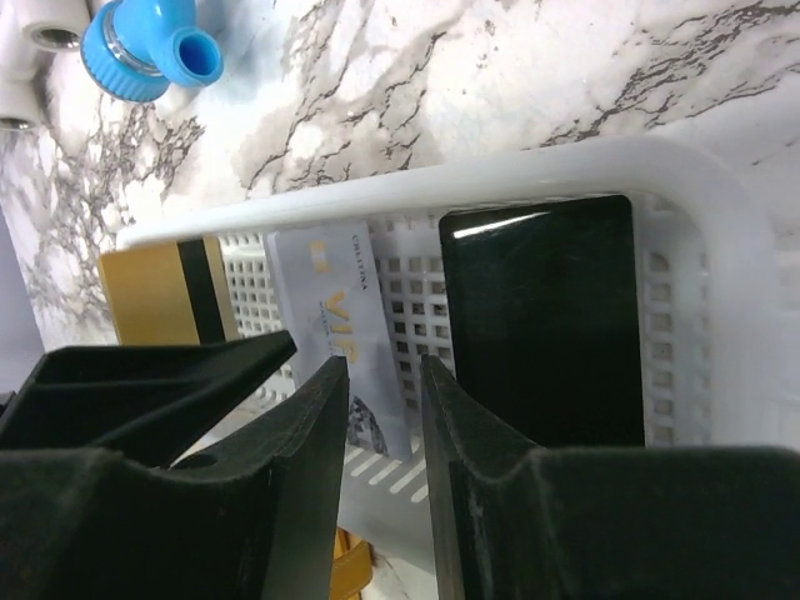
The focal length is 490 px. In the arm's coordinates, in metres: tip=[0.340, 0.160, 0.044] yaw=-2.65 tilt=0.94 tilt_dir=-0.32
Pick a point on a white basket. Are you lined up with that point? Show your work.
White basket: at (715, 353)
Where the gripper would land, going straight down: (423, 352)
Error right in the image ≈ 0.081 m
Error up in the image ≈ 0.017 m
Image right, in the arm's axes = (cos(yaw), sin(yaw)) = (cos(-2.65), sin(-2.65)) = (-0.882, -0.472)
Image up, in the arm's axes = (-sin(yaw), cos(yaw)) = (0.472, -0.882)
Move = error right × image right + error up × image up = 0.081 × (-0.882, -0.472) + 0.017 × (0.472, -0.882) = (-0.063, -0.053) m
New position = tip + move = (0.340, 0.160) + (-0.063, -0.053) = (0.277, 0.107) m
Length of the move = √((-0.063)² + (-0.053)²) = 0.082 m
Lined up (within 0.02 m)? 0.082 ≥ 0.02, so no
